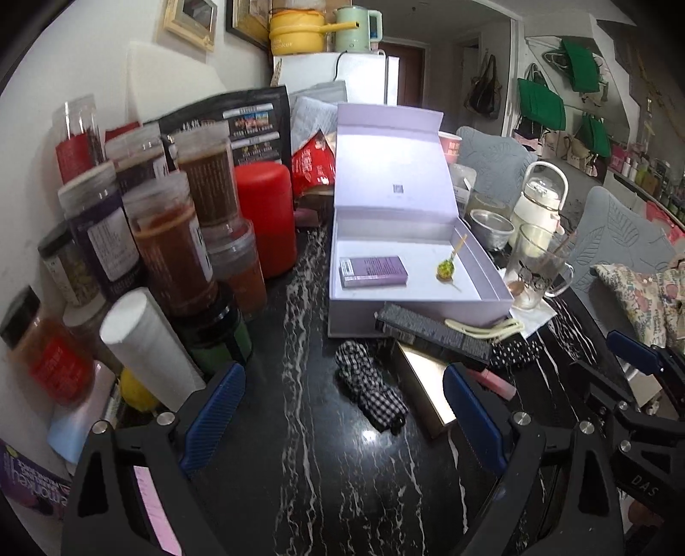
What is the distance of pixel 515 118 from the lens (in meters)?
1.318

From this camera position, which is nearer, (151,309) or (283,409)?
(151,309)

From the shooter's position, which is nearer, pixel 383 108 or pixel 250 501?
pixel 250 501

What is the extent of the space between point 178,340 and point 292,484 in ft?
0.533

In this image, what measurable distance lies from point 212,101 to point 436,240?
450 millimetres

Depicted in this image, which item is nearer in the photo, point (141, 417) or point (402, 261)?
point (141, 417)

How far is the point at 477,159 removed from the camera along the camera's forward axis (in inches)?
30.39

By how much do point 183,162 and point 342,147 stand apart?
0.340 metres

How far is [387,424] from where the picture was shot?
0.209 meters

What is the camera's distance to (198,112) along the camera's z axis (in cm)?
27.9

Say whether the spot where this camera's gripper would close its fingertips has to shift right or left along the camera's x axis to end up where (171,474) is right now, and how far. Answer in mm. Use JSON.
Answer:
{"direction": "left", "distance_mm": 43}

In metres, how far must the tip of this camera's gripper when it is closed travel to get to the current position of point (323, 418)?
0.129

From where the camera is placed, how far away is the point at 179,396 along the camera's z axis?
7.53 inches

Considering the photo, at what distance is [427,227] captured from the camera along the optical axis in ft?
1.451

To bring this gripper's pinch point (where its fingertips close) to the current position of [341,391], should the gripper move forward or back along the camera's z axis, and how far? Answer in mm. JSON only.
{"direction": "forward", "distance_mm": 118}

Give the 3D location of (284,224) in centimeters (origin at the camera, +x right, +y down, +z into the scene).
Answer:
(-7.6, -8.9, 34.3)

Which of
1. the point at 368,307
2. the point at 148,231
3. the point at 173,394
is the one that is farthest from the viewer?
the point at 368,307

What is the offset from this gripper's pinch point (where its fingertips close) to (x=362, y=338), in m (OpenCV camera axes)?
(0.025, 0.022, 0.168)

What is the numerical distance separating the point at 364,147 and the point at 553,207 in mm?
385

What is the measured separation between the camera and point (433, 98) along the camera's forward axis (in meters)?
2.650

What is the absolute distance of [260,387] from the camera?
0.809 feet

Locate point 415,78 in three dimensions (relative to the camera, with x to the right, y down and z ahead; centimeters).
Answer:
(105.6, -302.6, 274.9)

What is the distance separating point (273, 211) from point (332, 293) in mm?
138

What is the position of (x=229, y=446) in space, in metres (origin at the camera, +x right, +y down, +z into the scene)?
(-0.103, 0.145, 0.195)

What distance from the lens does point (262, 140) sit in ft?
1.181

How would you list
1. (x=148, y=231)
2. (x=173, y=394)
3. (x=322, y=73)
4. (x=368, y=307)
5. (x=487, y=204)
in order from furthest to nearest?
(x=322, y=73), (x=487, y=204), (x=368, y=307), (x=173, y=394), (x=148, y=231)

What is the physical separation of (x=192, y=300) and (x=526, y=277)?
0.395 meters
